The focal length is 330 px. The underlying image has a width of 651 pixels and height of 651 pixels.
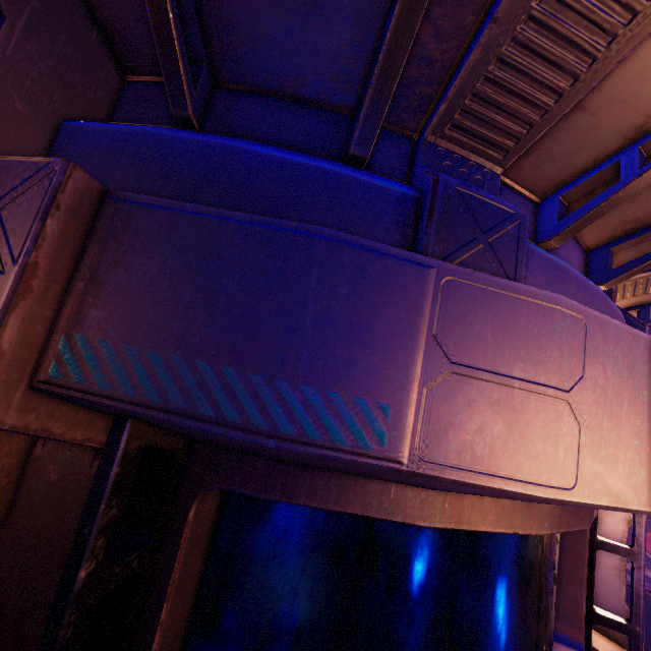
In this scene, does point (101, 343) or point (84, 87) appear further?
point (84, 87)

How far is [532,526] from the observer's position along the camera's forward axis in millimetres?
1663

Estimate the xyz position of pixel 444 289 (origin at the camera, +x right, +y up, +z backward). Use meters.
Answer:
(0.38, 0.12, -1.04)

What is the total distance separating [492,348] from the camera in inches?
40.7

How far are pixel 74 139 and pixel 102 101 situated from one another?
330 millimetres

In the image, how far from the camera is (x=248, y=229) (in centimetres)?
102

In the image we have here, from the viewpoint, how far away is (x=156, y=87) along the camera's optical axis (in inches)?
59.8

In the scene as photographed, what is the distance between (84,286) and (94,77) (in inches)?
42.5

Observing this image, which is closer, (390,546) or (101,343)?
(101,343)

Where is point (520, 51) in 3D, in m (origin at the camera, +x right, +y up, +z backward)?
(0.68, 0.96, -1.14)

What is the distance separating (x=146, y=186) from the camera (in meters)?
1.20

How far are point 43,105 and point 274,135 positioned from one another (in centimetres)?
88

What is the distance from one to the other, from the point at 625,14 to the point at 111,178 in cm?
181

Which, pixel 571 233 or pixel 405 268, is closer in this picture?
pixel 405 268

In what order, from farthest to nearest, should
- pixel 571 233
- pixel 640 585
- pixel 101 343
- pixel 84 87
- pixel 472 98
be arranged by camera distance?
pixel 640 585
pixel 571 233
pixel 84 87
pixel 472 98
pixel 101 343

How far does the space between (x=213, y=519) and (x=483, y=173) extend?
6.76ft

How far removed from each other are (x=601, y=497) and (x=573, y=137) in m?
1.48

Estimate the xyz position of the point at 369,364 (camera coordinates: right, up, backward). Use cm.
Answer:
(13, -12, -96)

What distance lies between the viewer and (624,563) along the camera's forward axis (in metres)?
3.21

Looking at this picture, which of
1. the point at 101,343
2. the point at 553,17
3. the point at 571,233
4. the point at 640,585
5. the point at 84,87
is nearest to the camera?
the point at 101,343

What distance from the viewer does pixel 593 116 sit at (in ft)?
4.53

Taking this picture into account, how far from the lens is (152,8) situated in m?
1.13

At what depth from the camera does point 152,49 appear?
1421 millimetres
